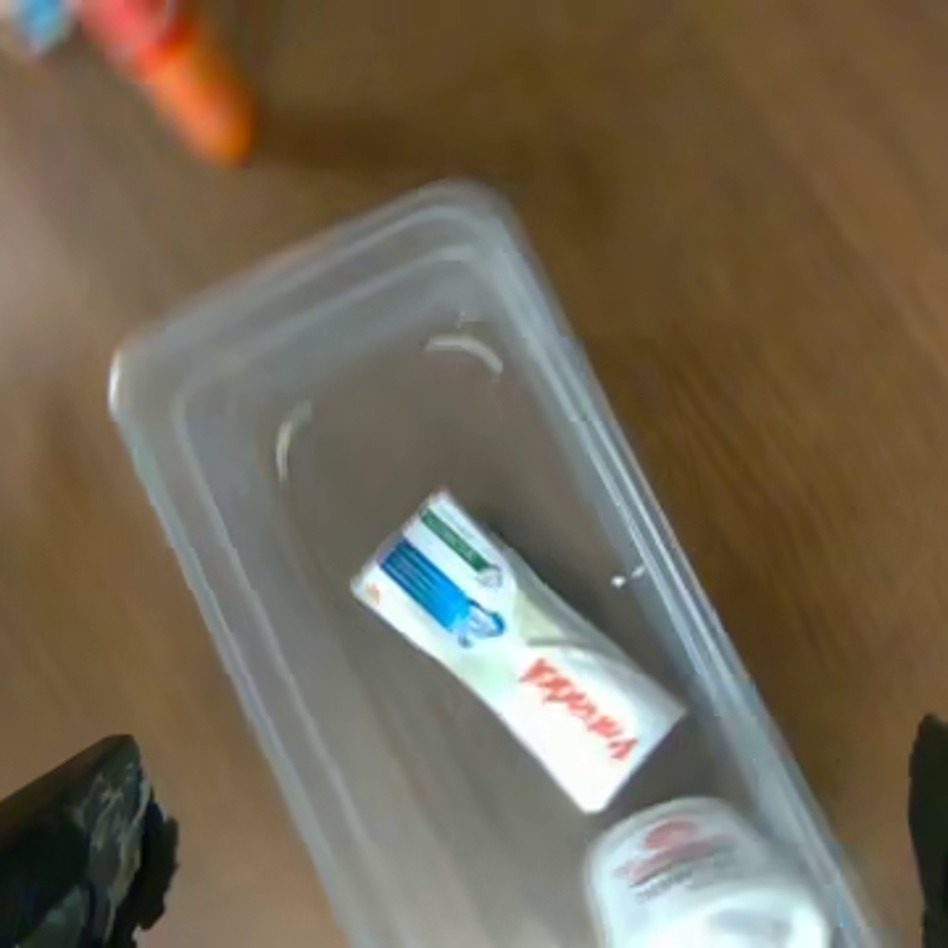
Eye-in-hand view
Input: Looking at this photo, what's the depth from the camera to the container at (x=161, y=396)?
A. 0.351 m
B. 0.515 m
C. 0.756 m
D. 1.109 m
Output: A.
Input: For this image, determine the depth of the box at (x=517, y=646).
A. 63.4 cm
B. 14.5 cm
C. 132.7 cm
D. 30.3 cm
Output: D.
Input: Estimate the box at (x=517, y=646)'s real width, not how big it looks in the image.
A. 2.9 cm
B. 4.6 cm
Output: B.
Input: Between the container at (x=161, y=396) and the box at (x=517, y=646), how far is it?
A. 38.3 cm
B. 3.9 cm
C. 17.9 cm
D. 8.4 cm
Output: C.
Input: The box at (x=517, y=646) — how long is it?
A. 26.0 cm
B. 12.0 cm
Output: B.
